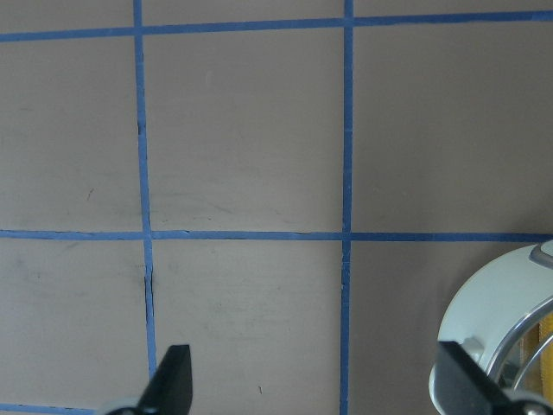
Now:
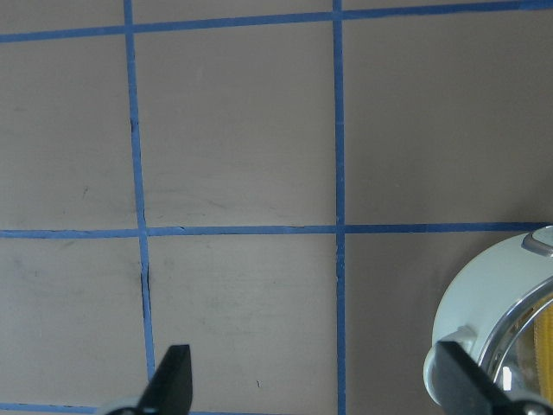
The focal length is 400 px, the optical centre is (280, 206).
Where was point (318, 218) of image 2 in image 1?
[324, 225]
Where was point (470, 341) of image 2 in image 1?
[477, 354]
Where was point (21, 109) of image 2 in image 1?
[27, 108]
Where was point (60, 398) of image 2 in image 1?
[61, 399]
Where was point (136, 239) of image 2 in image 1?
[141, 242]
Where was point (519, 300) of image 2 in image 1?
[528, 314]
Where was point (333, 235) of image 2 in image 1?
[340, 242]
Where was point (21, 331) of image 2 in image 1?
[22, 332]
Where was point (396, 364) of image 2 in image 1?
[399, 372]
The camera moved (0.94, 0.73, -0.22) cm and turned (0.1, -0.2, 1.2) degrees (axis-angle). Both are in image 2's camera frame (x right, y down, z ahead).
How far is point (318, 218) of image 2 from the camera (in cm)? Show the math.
Match in image 1: (324, 225)
Lens distortion: small
Corrected for the turn = (324, 225) rotated by (-0.1, 0.2, -1.2) degrees = (326, 225)
Shift in x = 326 − 318 = 8 px, too small to triangulate
Depth by eye ≈ 46.5 cm
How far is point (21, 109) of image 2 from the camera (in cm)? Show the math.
Match in image 1: (27, 108)
Lens distortion: small
Corrected for the turn = (27, 108) rotated by (-0.1, 0.2, -1.2) degrees = (27, 114)
Shift in x = 27 − 21 = 6 px, too small to triangulate
Depth by eye ≈ 48.6 cm
